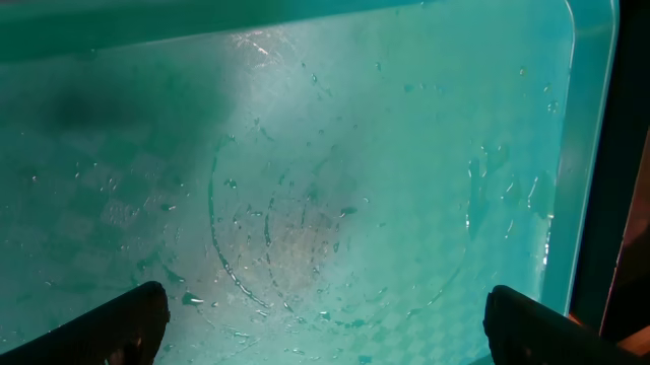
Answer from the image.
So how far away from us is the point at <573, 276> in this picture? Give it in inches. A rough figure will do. 10
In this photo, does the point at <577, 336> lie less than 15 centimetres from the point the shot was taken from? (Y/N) Y
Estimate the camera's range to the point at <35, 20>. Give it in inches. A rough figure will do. 5
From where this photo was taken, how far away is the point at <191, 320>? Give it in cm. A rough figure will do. 17
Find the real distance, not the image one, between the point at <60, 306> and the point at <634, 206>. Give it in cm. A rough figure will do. 32
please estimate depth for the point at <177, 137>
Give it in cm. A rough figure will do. 14
